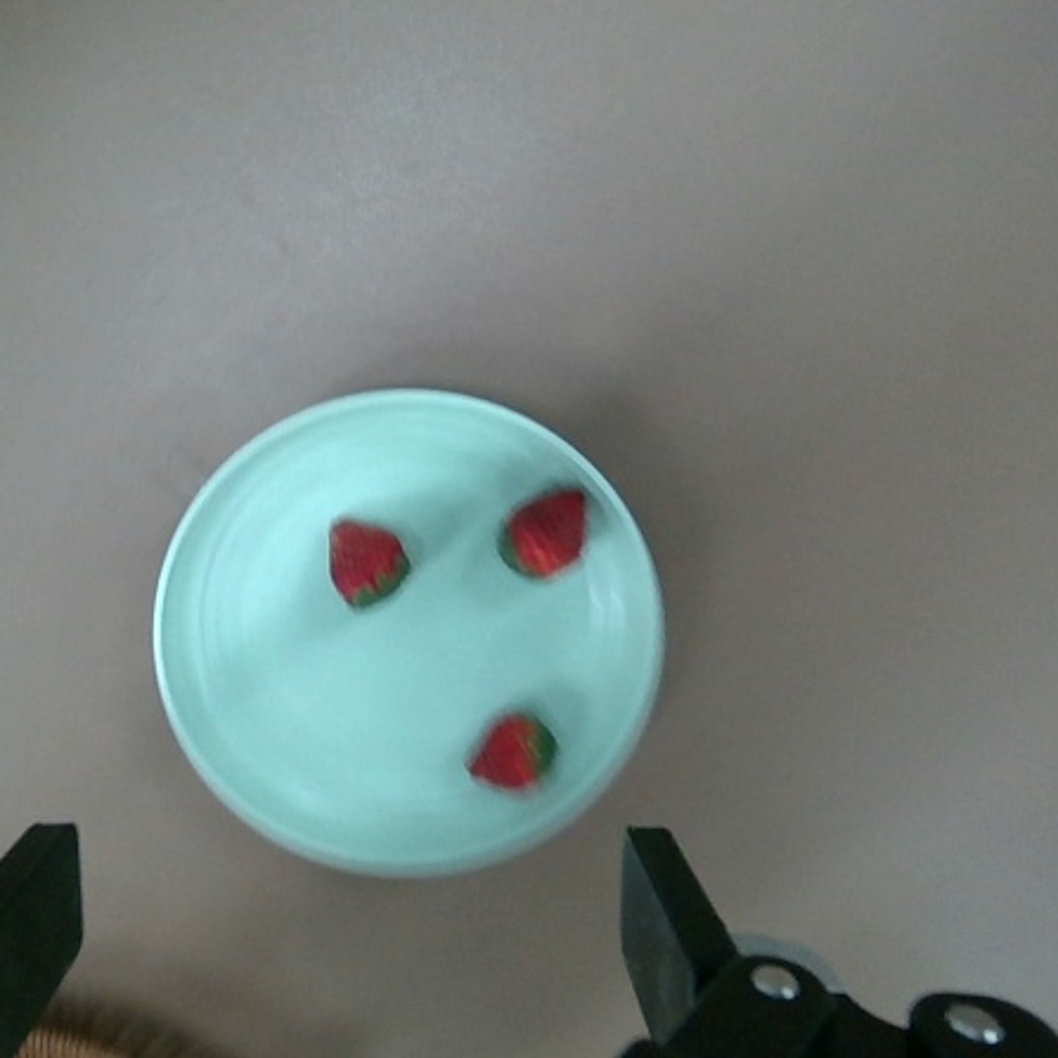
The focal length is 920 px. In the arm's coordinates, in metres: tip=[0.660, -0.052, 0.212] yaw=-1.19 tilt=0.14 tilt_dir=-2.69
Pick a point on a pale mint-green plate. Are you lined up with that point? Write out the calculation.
Pale mint-green plate: pixel (327, 720)
Spot straight below the gripper: (379, 549)
Gap right in the image ~ -0.024 m
Gap up in the image ~ -0.078 m
Image right, in the arm's axes = (cos(yaw), sin(yaw)) = (cos(-1.19), sin(-1.19)) = (0.372, -0.928)
Image up, in the arm's axes = (-sin(yaw), cos(yaw)) = (0.928, 0.372)
Move = gap right * image right + gap up * image up = -0.024 * (0.372, -0.928) + (-0.078) * (0.928, 0.372) = (-0.081, -0.007) m
New position = tip + move = (0.660, -0.052) + (-0.081, -0.007) = (0.579, -0.059) m
Length of the move = sqrt((-0.081)**2 + (-0.007)**2) = 0.081 m
Lined up (within 0.02 m)? 0.081 >= 0.02, so no
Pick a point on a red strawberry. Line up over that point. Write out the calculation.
Red strawberry: pixel (370, 562)
Spot straight below the gripper: (379, 549)
Gap right in the image ~ -0.003 m
Gap up in the image ~ -0.003 m
Image right, in the arm's axes = (cos(yaw), sin(yaw)) = (cos(-1.19), sin(-1.19)) = (0.372, -0.928)
Image up, in the arm's axes = (-sin(yaw), cos(yaw)) = (0.928, 0.372)
Move = gap right * image right + gap up * image up = -0.003 * (0.372, -0.928) + (-0.003) * (0.928, 0.372) = (-0.004, 0.002) m
New position = tip + move = (0.660, -0.052) + (-0.004, 0.002) = (0.656, -0.050) m
Length of the move = sqrt((-0.004)**2 + 0.002**2) = 0.004 m
Lined up before the move (within 0.02 m)? 0.004 < 0.02, so yes
